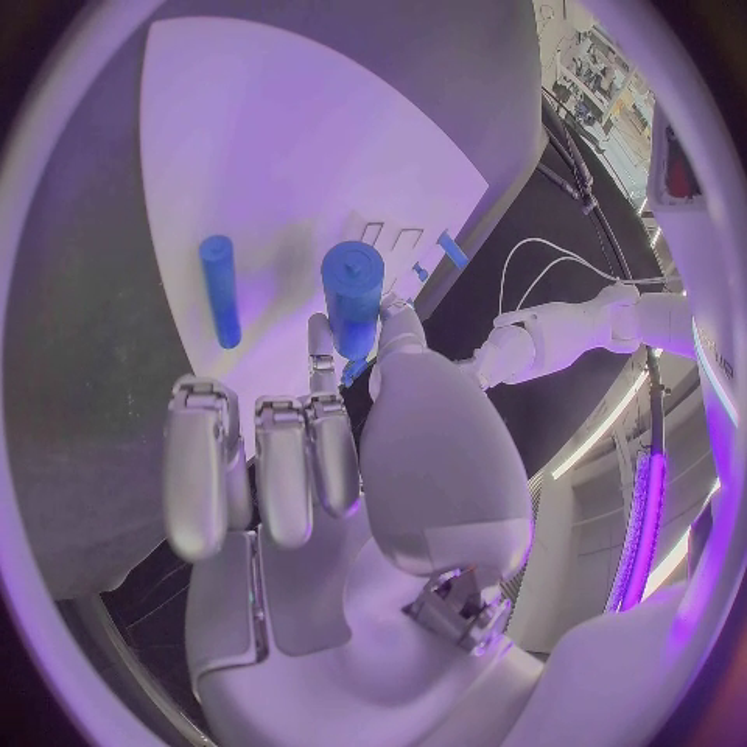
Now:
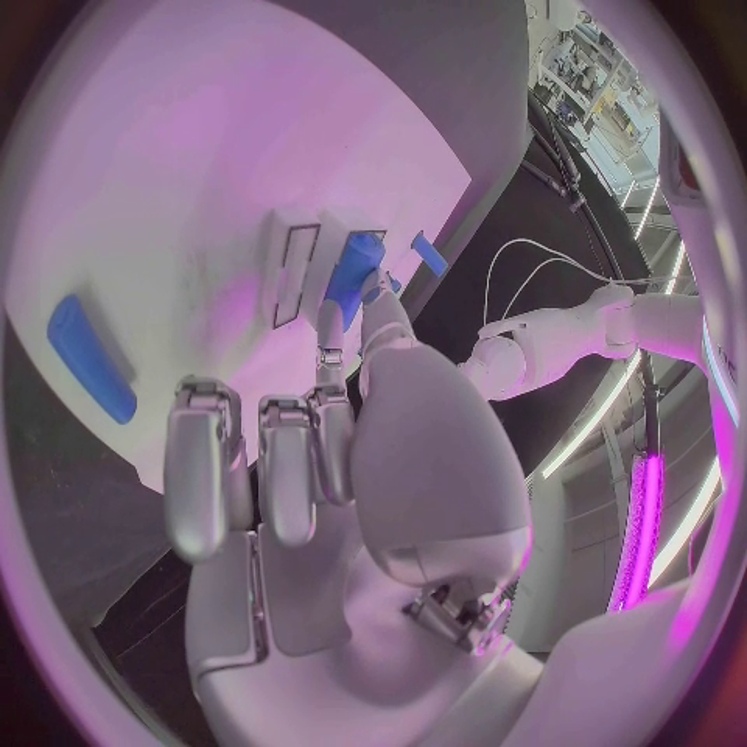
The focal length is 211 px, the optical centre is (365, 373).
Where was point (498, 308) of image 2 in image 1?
[513, 300]
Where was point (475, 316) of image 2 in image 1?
[491, 305]
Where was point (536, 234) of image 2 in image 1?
[549, 234]
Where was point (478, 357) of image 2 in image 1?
[492, 342]
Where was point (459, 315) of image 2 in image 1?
[475, 308]
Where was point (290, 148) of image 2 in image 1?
[372, 169]
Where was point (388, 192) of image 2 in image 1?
[424, 199]
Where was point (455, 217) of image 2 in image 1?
[473, 217]
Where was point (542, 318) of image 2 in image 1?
[552, 311]
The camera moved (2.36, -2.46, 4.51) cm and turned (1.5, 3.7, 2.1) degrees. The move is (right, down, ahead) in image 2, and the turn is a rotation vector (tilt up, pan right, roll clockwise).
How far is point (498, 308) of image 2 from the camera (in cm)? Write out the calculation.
Same point in image 1: (513, 300)
Lens distortion: too large to triangulate
Estimated depth ≈ 63.2 cm
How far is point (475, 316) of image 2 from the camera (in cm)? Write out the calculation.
Same point in image 1: (491, 305)
Lens distortion: too large to triangulate
Estimated depth ≈ 69.2 cm
